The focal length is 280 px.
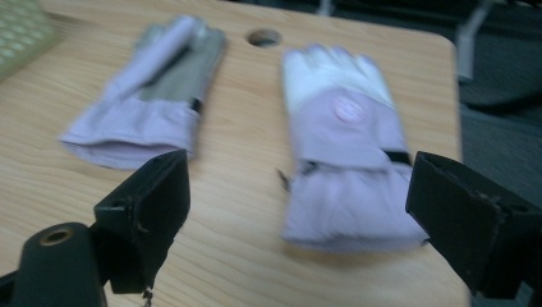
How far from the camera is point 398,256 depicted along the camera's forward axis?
0.679 feet

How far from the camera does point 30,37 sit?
1.175 feet

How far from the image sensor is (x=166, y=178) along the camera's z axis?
0.255ft

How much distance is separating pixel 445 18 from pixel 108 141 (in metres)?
1.772

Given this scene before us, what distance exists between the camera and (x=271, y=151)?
0.269 metres

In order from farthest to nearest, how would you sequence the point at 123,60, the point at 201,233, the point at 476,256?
the point at 123,60, the point at 201,233, the point at 476,256

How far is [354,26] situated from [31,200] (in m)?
0.438

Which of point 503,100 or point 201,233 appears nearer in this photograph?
point 201,233

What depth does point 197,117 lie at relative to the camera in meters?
0.279

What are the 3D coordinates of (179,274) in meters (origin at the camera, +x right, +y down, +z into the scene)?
(-0.067, 0.089, 0.204)

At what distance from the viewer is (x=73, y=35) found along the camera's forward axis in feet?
1.327

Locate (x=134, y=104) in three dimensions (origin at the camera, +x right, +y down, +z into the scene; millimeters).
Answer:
(-134, -50, 274)

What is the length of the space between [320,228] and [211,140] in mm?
143

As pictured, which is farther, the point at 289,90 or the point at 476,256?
the point at 289,90

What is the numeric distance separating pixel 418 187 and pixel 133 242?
0.272 feet

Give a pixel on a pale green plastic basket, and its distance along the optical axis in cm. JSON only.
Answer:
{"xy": [18, 31], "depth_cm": 34.5}

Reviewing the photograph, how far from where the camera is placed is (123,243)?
64mm

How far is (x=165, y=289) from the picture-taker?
0.198 metres
